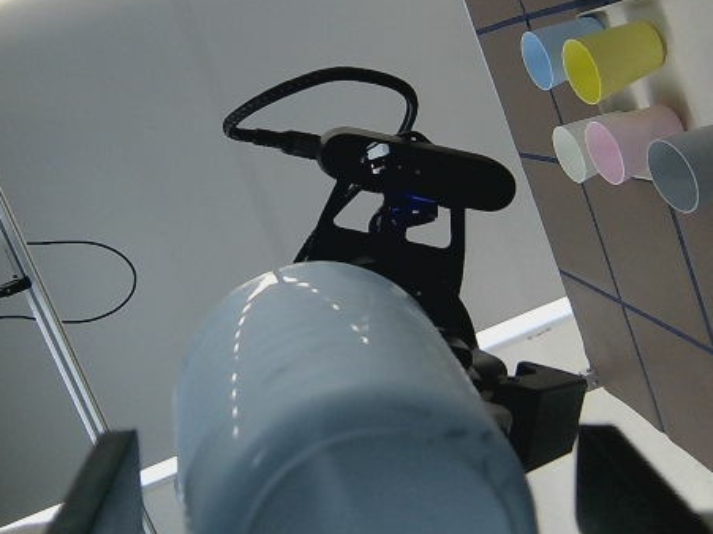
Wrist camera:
What distance separates the IKEA cup at (603, 62) from the camera? Round it. It's 30 in away.
Does the IKEA cup at (603, 62) stretch wider than 1 in? yes
